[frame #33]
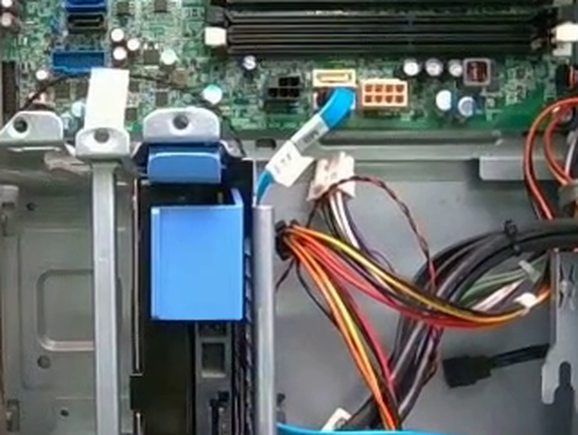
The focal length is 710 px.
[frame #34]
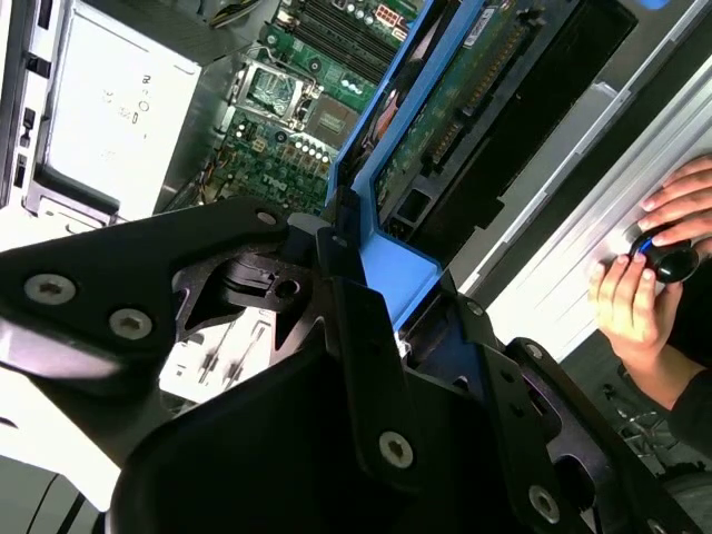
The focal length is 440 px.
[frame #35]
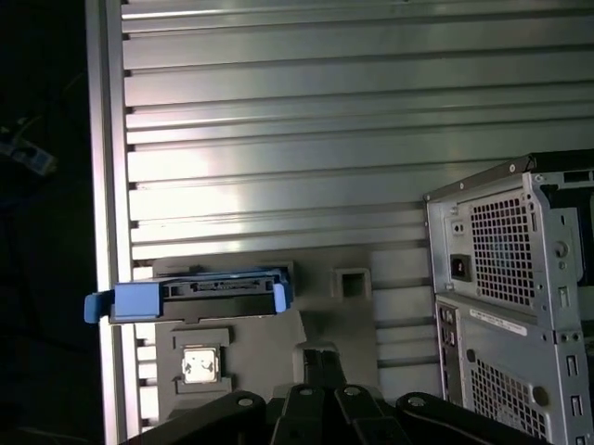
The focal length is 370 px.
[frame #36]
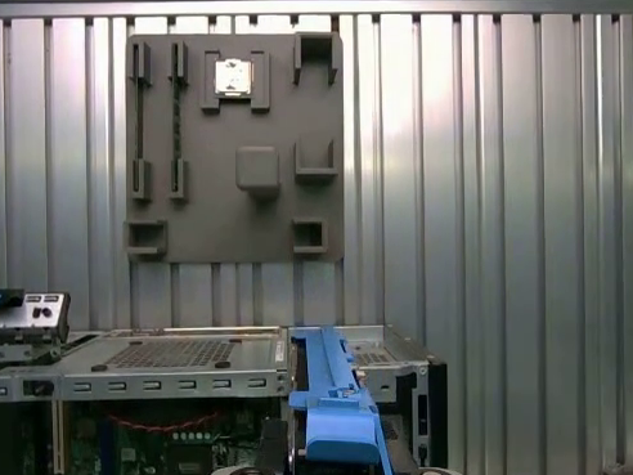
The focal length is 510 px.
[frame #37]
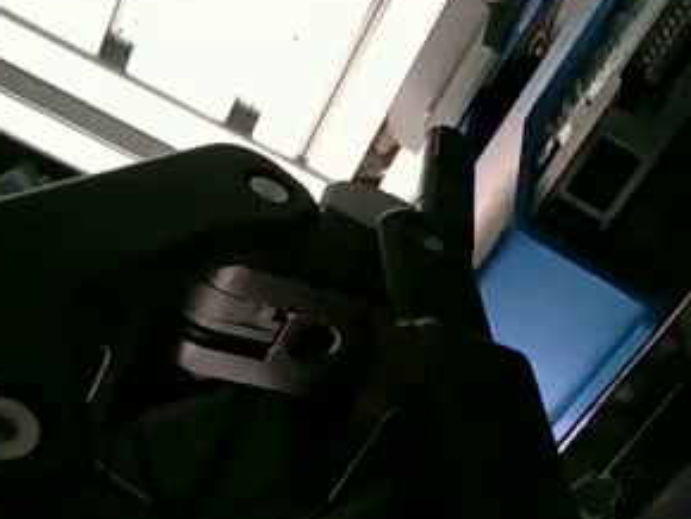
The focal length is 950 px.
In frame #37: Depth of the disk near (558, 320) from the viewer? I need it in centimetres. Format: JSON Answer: {"answer_cm": 11.6}
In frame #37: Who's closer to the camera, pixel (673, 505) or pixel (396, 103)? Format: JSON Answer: {"answer": "pixel (673, 505)"}
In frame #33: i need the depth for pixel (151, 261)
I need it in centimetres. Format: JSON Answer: {"answer_cm": 16.1}
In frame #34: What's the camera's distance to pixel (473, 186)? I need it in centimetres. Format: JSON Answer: {"answer_cm": 12.2}
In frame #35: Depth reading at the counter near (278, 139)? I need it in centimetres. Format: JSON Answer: {"answer_cm": 38.0}
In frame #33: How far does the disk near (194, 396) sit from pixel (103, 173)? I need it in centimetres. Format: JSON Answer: {"answer_cm": 5.7}
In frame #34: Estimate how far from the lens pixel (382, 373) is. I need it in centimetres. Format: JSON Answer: {"answer_cm": 7.9}
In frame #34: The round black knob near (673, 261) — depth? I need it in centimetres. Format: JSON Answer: {"answer_cm": 46.9}
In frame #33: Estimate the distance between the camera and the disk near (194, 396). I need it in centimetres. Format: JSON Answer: {"answer_cm": 16.7}
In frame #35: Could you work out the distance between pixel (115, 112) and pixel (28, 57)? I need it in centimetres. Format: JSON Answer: {"answer_cm": 116.2}
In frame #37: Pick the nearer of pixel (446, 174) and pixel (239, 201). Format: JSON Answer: {"answer": "pixel (239, 201)"}
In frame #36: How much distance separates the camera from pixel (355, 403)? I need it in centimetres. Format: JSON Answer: {"answer_cm": 13.9}
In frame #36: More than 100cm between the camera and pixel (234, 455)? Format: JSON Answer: {"answer": false}
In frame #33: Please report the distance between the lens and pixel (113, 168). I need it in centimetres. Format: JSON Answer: {"answer_cm": 16.3}
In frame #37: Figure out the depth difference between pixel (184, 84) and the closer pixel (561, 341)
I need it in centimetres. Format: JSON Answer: {"answer_cm": 16.2}
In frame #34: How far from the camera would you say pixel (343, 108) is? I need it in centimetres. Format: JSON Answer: {"answer_cm": 41.9}
